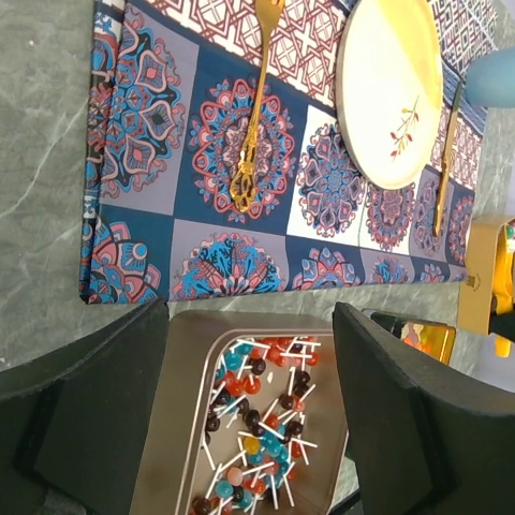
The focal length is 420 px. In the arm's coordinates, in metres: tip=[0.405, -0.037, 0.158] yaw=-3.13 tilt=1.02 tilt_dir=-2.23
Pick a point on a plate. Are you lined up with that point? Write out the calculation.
Plate: at (388, 86)
Where the gripper would land if lowered vertically: (92, 263)
Error right in the picture ≈ 0.314 m
Error up in the picture ≈ 0.153 m
Picture right, in the arm's axes = (cos(yaw), sin(yaw)) = (cos(-3.13), sin(-3.13)) = (-1.000, -0.012)
Picture up, in the arm's axes = (-sin(yaw), cos(yaw)) = (0.012, -1.000)
Move = error right × picture right + error up × picture up = 0.314 × (-1.000, -0.012) + 0.153 × (0.012, -1.000) = (-0.312, -0.157) m
New position = tip + move = (0.405, -0.037) + (-0.312, -0.157) = (0.093, -0.194) m
Distance to move = √((-0.312)² + (-0.157)²) = 0.349 m
Lined up (within 0.02 m)? 0.349 ≥ 0.02, so no
